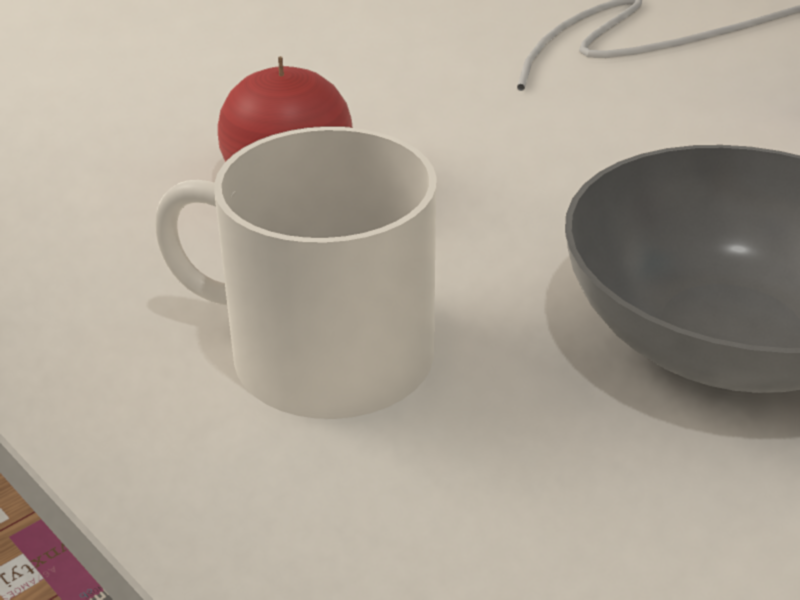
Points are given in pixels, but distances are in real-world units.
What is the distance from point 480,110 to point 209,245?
0.679 ft

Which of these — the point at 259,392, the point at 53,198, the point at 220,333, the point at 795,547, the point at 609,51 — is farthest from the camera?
the point at 609,51

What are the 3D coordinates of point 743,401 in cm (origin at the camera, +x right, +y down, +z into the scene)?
(14.8, 4.4, 51.8)

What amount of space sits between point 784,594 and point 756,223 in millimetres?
217

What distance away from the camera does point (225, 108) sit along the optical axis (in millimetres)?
626

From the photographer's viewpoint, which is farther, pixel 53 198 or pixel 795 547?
pixel 53 198

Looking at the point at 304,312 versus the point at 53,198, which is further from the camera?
the point at 53,198

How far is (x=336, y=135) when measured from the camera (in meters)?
0.529

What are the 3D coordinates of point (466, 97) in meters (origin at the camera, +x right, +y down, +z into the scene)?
(0.041, -0.126, 0.747)

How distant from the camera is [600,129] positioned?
0.713m

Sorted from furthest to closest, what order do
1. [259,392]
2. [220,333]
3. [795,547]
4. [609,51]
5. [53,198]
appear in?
[609,51] → [53,198] → [220,333] → [259,392] → [795,547]

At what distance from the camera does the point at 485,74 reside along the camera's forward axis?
77.2 cm

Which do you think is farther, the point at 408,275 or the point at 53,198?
the point at 53,198

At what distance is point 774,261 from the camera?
0.584 m

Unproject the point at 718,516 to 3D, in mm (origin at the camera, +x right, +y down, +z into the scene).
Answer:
(123, 84, 465)

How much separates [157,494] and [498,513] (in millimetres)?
135

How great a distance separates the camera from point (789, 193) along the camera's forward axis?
58.5 cm

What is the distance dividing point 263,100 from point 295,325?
17.3cm

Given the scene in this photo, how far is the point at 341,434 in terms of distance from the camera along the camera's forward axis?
50.3 cm

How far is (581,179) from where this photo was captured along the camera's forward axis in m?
0.667

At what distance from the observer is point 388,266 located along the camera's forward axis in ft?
1.553

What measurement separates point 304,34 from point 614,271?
34.9 cm

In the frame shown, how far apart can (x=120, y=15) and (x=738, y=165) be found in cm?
46.8
